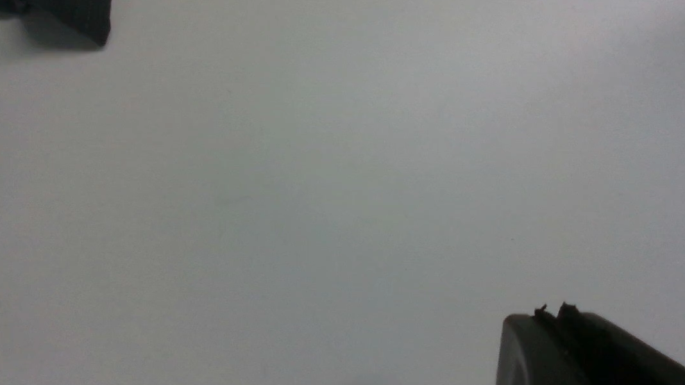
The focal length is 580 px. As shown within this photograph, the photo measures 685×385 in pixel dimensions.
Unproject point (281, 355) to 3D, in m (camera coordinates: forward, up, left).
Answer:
(0.258, -0.073, 0.028)

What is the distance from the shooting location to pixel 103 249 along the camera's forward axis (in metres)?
0.256

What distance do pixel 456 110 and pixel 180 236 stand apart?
0.466ft

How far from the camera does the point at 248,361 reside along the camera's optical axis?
25.7cm

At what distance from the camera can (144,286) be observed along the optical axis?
25.6 cm

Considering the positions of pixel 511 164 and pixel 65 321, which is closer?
pixel 65 321

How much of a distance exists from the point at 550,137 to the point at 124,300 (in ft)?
0.697

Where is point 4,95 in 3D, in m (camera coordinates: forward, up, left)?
(0.259, 0.043, 0.151)

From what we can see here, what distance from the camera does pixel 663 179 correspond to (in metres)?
0.286

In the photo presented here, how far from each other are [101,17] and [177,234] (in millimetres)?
103

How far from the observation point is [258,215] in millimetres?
265

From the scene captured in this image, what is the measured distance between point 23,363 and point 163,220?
3.33 inches

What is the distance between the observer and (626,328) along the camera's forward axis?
27.5cm

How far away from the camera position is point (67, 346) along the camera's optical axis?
0.818 ft

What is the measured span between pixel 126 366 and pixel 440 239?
0.500 ft

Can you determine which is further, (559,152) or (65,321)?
(559,152)

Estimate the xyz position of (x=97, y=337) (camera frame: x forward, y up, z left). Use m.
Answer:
(0.251, -0.064, 0.107)

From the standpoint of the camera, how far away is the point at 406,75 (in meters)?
0.280

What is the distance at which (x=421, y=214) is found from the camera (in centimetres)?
27.2

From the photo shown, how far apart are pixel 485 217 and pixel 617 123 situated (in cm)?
8.2
